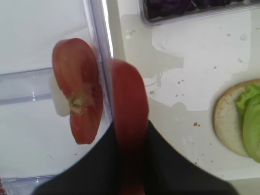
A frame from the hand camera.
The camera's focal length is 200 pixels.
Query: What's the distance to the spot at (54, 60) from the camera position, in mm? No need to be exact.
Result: 148
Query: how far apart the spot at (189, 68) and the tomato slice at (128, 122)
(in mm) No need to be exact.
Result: 132
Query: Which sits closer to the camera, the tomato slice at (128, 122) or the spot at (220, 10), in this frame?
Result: tomato slice at (128, 122)
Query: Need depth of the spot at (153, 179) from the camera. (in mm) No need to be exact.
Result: 66
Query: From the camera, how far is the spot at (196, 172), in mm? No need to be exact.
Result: 64
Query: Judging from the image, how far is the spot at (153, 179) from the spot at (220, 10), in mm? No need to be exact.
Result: 166
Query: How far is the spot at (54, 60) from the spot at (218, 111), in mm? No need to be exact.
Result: 166
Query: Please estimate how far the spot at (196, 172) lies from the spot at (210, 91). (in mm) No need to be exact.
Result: 164
